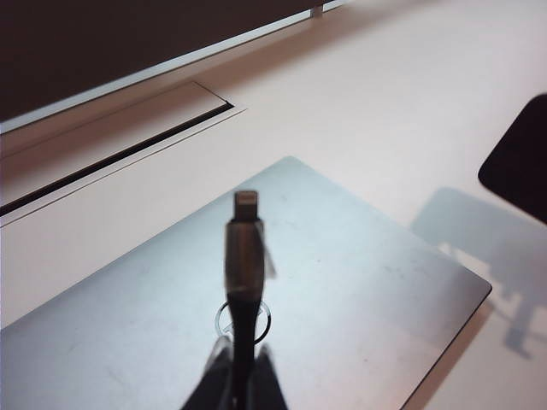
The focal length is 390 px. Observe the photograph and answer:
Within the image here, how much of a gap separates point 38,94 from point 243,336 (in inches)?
19.63

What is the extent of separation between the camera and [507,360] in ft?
0.931

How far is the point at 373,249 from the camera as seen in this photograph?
330 millimetres

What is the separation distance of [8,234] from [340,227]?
307 mm

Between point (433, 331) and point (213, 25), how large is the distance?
516 mm

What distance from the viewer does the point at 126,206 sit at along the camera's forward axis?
390mm

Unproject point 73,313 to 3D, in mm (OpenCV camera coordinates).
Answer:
(-152, 79, 285)

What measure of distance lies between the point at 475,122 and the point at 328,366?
1.273 feet

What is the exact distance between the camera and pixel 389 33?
69.3 centimetres

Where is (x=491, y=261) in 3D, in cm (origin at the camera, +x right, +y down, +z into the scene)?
(18.7, 4.9, 34.6)

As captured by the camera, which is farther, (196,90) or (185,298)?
(196,90)

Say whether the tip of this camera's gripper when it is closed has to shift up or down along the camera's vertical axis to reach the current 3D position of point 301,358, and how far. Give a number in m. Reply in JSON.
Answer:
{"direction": "down", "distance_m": 0.066}

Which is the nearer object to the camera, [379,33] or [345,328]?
[345,328]

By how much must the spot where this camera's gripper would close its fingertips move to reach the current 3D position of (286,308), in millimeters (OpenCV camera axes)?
(14, 39, 195)

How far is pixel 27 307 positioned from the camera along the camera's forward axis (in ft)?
1.019

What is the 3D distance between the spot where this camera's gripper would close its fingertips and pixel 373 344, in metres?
0.201

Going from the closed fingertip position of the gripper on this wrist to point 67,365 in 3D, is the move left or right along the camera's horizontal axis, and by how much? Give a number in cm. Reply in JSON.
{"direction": "left", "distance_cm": 13.2}

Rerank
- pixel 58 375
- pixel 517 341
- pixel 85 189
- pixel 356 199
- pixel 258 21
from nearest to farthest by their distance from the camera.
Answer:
pixel 58 375, pixel 517 341, pixel 356 199, pixel 85 189, pixel 258 21

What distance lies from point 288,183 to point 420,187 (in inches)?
5.61

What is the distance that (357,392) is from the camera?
249 millimetres

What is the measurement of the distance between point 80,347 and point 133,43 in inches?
15.76

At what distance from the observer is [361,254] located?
12.84 inches

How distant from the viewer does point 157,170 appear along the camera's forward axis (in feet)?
1.405

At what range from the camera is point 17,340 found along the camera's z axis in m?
0.270

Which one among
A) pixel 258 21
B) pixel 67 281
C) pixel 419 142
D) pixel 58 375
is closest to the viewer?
pixel 58 375

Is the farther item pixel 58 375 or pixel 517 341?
pixel 517 341

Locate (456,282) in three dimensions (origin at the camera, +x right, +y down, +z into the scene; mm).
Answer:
(139, 60, 308)
